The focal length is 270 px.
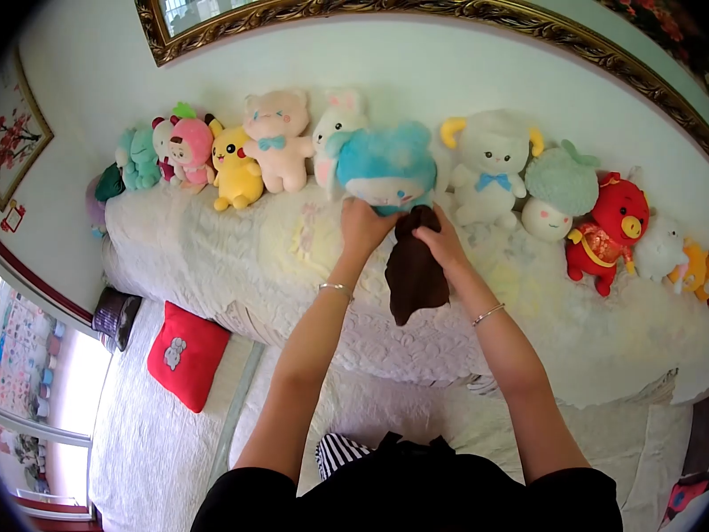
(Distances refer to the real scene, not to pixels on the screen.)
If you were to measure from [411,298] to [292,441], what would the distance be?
0.298 m

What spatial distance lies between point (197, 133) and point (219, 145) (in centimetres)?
8.6

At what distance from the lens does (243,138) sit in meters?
0.568

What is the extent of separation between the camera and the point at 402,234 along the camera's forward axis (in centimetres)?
44.8

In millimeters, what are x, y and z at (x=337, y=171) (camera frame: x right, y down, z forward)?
(-27, -149, 411)

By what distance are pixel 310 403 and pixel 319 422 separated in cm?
63.4

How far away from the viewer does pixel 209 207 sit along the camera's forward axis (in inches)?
26.75

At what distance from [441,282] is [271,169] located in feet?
1.454

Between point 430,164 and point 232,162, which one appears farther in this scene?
point 232,162

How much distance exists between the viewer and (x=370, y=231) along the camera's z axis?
434 mm

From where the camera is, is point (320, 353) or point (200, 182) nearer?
point (320, 353)

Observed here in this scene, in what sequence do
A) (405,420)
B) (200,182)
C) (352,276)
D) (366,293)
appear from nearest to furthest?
(352,276)
(366,293)
(200,182)
(405,420)

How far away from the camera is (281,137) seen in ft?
1.695

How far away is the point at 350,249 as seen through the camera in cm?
43.1

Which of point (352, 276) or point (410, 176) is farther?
point (352, 276)

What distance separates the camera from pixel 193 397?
32.50 inches

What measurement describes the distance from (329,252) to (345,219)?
0.434 feet

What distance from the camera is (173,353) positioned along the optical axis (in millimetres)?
878

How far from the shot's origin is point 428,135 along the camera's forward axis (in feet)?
1.096

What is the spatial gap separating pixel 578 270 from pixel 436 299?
0.397m

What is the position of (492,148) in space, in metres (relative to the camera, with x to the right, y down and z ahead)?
(0.235, -0.204, 0.395)

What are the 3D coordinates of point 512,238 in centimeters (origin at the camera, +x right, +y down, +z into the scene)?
(33.6, -6.0, 51.1)

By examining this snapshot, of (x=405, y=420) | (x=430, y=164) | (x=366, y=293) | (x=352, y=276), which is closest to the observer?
(x=430, y=164)
